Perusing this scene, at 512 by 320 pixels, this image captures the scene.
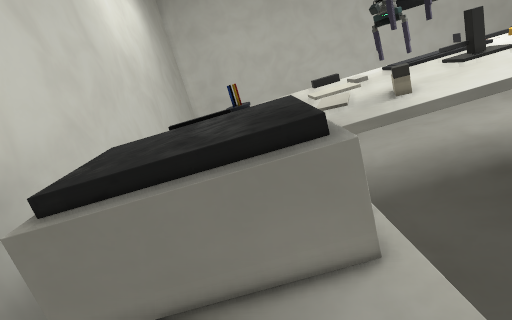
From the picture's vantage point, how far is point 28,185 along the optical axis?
4.331ft

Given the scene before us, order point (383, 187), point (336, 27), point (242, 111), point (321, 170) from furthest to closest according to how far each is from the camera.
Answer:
point (336, 27) > point (383, 187) > point (242, 111) > point (321, 170)

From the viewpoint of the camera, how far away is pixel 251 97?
5.45m

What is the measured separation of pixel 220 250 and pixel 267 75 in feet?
16.76

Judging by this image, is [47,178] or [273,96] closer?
[47,178]

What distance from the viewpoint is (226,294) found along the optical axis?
0.54 metres

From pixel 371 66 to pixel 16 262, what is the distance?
5728 mm

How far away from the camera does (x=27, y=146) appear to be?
137.8cm

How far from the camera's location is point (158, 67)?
397.8cm

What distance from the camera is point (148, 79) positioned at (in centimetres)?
341.4

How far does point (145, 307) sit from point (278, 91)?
16.884ft

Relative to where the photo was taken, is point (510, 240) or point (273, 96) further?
point (273, 96)

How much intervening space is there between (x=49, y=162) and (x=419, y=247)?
179.8cm

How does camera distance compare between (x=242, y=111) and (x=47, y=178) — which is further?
(x=47, y=178)

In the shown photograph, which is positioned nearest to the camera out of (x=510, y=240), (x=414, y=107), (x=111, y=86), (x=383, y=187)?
(x=414, y=107)

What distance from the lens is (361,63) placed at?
17.637 feet

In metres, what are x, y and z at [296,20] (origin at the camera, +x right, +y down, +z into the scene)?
(0.666, -2.294, 5.136)

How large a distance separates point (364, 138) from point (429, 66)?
181.1cm

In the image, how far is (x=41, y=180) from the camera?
1403 mm

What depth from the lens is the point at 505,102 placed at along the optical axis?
3.03 m

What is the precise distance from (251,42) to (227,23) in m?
0.49

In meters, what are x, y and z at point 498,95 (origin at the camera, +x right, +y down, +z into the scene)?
(2.564, -0.682, 3.302)

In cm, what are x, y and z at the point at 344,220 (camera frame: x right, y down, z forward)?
(14.4, 9.8, 50.8)
